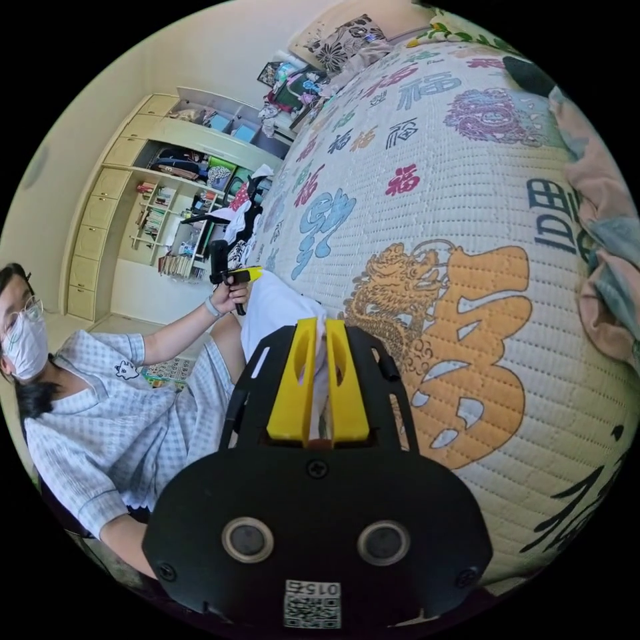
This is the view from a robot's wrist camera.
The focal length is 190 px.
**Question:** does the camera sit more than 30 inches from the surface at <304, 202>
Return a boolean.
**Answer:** False

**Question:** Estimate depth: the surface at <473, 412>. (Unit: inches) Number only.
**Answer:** 3.0

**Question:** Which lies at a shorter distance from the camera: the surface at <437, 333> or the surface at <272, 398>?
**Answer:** surface at <272, 398>

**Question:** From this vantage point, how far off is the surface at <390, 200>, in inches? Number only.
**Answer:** 5.8

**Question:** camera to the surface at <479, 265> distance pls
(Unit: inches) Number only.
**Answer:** 3.3

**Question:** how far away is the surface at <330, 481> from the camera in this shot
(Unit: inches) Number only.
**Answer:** 1.6

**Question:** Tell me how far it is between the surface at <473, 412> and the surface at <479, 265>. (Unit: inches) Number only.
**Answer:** 3.3

